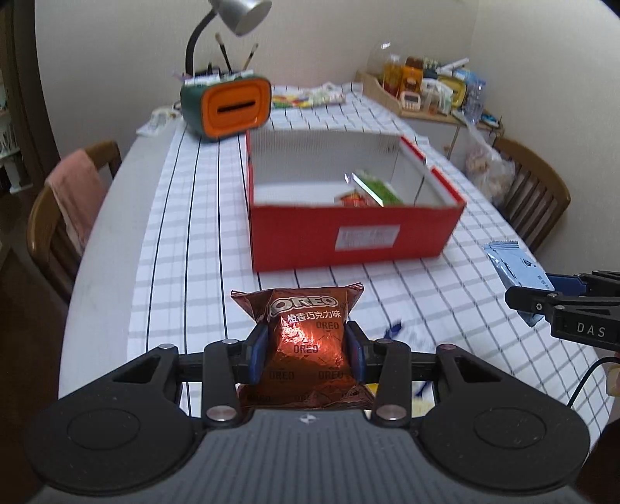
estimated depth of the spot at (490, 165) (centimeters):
90.5
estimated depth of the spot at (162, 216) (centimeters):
43.6
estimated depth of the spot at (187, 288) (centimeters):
34.6
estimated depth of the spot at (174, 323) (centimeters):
31.1
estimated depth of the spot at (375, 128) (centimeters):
77.6
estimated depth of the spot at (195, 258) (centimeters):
38.2
